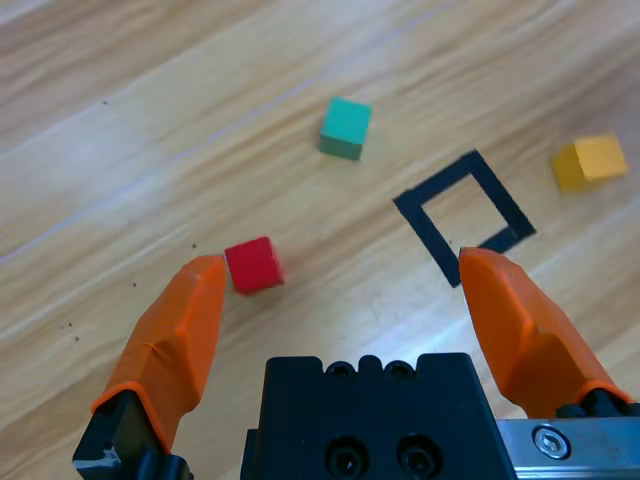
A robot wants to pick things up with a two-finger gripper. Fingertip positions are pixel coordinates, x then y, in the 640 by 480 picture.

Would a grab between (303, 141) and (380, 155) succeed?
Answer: Yes

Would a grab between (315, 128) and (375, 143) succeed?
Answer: Yes

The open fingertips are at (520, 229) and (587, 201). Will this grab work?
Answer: No

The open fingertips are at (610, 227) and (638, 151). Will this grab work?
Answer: No

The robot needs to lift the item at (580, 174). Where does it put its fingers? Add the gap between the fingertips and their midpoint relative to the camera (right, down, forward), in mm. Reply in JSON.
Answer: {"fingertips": [[564, 207], [591, 132]], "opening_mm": 86, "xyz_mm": [254, -72, 382]}

